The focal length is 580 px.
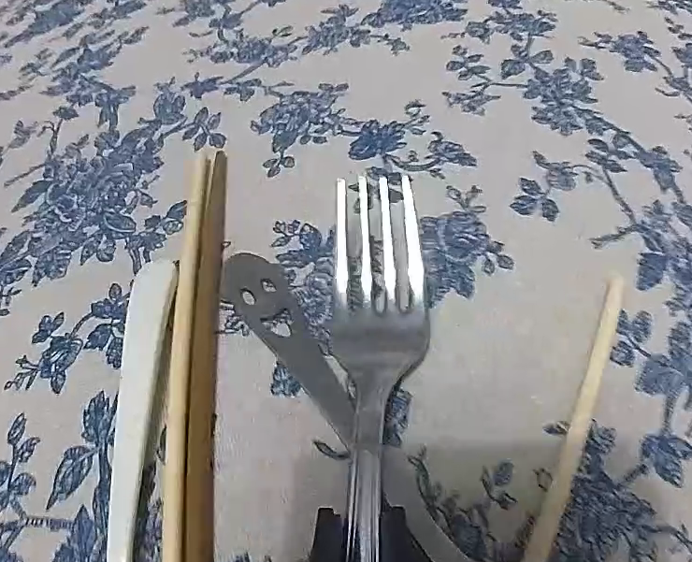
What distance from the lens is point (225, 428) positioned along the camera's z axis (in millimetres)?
145

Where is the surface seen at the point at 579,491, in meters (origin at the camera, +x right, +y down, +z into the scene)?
(0.060, 0.052, 0.130)

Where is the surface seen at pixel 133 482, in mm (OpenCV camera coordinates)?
(-55, 50, 134)

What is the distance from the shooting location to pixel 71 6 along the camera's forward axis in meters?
0.326

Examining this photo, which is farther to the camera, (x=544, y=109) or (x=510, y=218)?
(x=544, y=109)

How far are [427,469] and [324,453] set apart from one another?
0.026 metres

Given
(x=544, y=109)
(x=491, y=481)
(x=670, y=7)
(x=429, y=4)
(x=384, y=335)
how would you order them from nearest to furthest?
(x=491, y=481) → (x=384, y=335) → (x=544, y=109) → (x=429, y=4) → (x=670, y=7)

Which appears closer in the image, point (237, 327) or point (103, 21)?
point (237, 327)

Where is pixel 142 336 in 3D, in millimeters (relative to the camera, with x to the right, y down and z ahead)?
(-59, 15, 161)

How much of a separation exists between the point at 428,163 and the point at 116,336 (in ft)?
0.394

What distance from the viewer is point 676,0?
0.315 metres

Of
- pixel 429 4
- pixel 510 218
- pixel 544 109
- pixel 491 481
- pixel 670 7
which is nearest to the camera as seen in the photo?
pixel 491 481

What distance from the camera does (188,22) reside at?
28.3 centimetres

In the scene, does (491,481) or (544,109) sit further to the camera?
(544,109)

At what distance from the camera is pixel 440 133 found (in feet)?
0.699

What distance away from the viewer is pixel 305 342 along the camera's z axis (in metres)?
0.159

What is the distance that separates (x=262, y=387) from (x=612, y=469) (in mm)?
96

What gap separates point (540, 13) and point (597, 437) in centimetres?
24.2

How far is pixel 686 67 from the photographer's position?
10.06 inches

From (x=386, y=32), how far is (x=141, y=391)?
8.01 inches

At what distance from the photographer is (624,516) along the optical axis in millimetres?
125

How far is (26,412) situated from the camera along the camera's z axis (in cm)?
15.0
